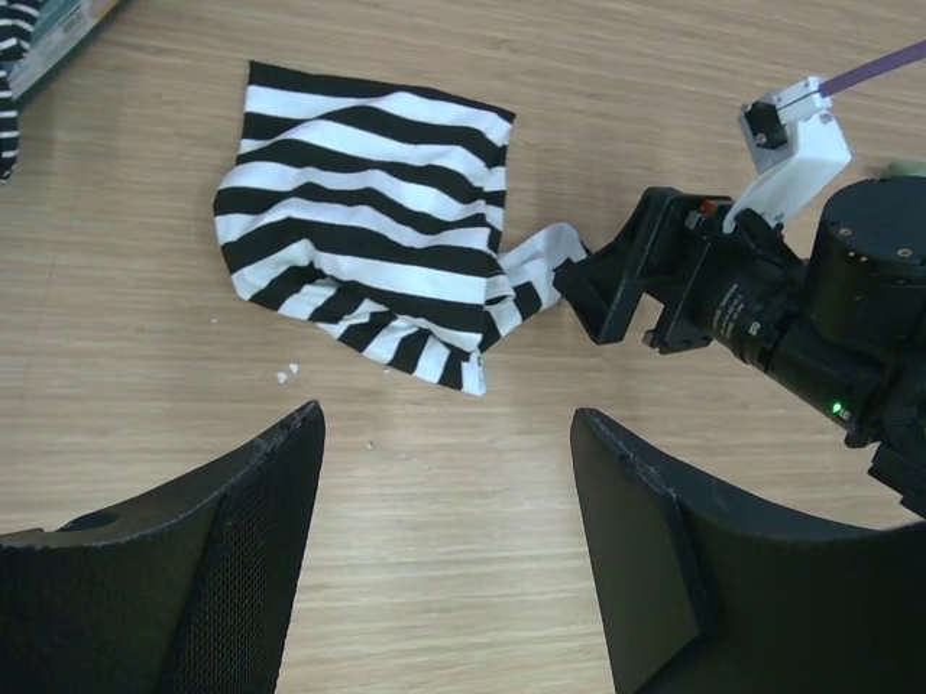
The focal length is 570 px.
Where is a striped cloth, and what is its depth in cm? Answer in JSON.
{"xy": [358, 208], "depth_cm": 37.5}
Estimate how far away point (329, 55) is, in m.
0.423
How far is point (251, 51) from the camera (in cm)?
40.9
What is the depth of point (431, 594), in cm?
41.3
